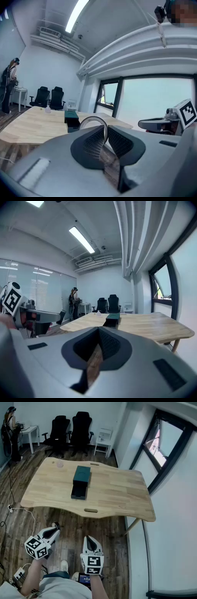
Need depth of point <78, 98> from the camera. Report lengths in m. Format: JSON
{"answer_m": 2.57}

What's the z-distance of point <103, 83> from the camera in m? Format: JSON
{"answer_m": 2.13}

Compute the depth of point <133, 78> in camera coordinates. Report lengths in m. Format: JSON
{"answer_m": 1.26}

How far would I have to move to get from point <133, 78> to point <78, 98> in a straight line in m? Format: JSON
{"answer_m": 2.25}

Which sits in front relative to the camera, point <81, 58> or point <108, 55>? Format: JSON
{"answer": "point <108, 55>"}

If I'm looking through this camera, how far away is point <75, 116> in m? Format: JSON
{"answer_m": 0.66}

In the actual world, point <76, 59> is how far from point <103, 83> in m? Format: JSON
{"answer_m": 2.07}

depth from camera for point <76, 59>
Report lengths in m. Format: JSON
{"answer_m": 2.61}

